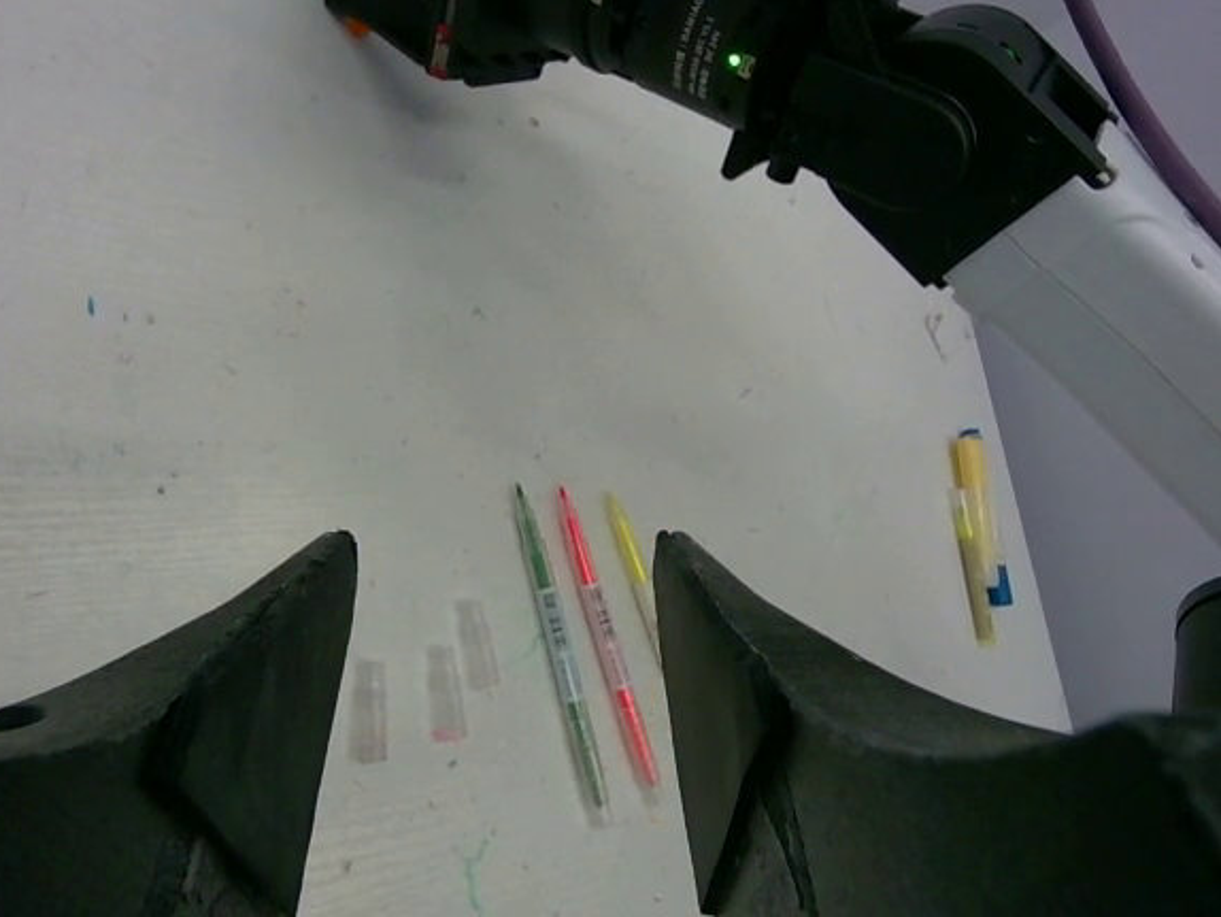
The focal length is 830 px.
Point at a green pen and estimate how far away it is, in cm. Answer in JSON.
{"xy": [541, 577], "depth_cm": 35.1}
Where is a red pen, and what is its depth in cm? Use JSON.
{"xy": [594, 603], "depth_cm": 36.5}
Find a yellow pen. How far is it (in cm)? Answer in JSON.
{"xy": [626, 543], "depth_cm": 39.2}
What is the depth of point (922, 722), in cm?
7.1
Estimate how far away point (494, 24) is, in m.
0.305
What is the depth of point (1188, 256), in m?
0.235
